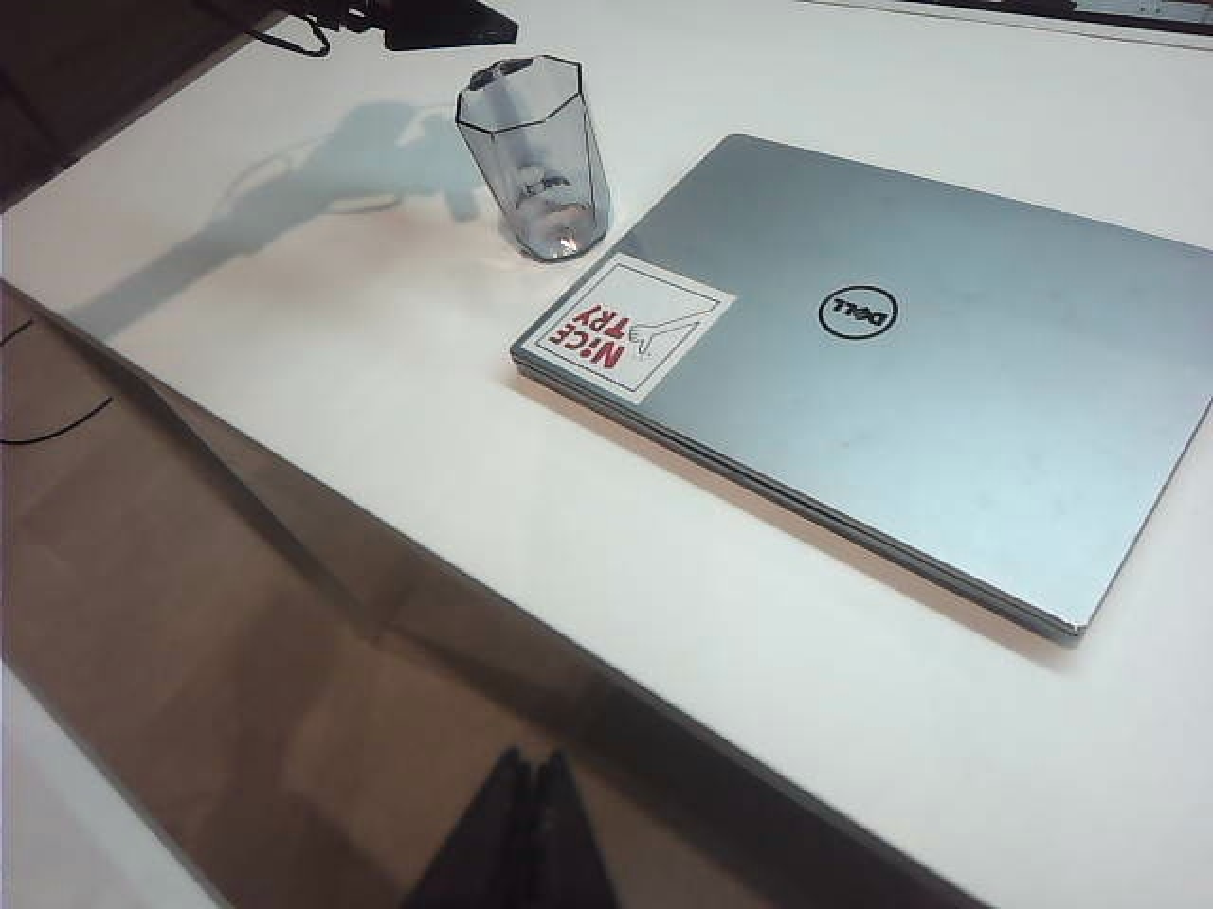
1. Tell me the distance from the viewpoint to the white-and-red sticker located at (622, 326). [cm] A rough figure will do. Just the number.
49
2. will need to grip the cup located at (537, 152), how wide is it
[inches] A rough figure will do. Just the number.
3
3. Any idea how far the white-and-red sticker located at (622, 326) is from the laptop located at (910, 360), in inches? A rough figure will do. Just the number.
6
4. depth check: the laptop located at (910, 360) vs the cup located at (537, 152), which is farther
cup
